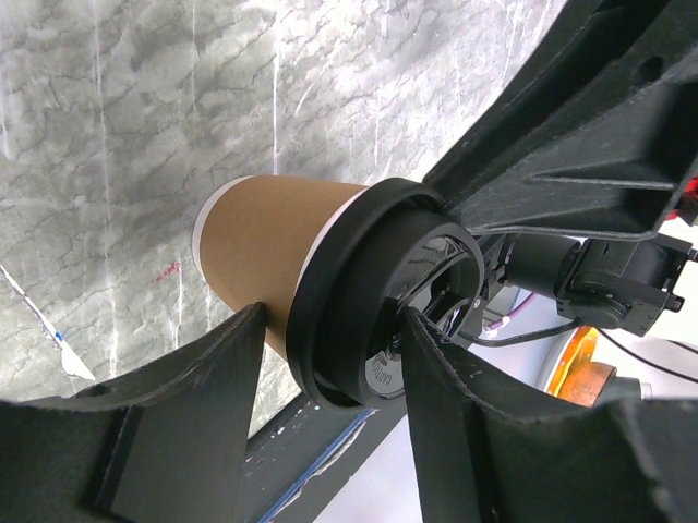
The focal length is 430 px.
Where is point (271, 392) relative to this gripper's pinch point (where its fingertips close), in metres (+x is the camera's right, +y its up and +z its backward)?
(-0.042, -0.062, -0.116)

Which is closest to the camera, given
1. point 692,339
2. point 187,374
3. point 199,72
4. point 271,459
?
point 187,374

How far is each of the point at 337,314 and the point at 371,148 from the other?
0.526 feet

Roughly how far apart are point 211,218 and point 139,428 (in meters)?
0.128

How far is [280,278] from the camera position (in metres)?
0.138

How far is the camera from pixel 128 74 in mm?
156

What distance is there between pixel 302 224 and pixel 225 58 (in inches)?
3.62

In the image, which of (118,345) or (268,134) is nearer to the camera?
(118,345)

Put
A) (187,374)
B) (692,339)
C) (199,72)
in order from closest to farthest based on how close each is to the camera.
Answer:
(187,374) < (199,72) < (692,339)

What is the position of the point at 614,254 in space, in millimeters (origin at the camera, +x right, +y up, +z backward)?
(224, 8, -356)

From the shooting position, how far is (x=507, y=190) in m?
0.148

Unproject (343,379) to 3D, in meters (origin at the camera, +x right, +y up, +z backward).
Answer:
(-0.001, -0.035, -0.130)

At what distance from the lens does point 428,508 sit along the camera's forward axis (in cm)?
9.3

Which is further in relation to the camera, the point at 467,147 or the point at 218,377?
the point at 467,147

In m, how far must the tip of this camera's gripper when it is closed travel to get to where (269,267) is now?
0.027

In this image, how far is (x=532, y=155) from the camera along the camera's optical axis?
13.8cm

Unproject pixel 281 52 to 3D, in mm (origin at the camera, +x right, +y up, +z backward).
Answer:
(-31, 98, -197)

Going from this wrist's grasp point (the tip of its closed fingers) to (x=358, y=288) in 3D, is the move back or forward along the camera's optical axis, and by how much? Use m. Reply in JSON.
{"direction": "back", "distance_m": 0.025}

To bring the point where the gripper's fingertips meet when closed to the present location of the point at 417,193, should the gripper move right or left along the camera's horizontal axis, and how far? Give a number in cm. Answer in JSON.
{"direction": "right", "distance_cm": 2.9}

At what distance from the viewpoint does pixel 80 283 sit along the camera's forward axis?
166 mm

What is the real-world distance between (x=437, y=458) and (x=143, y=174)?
152 millimetres

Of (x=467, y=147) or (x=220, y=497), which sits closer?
(x=220, y=497)

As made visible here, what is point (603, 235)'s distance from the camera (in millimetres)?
158

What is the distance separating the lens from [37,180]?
146mm

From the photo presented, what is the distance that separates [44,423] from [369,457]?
37.2 centimetres

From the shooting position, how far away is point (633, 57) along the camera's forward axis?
4.82 inches

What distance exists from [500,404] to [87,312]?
0.545 feet
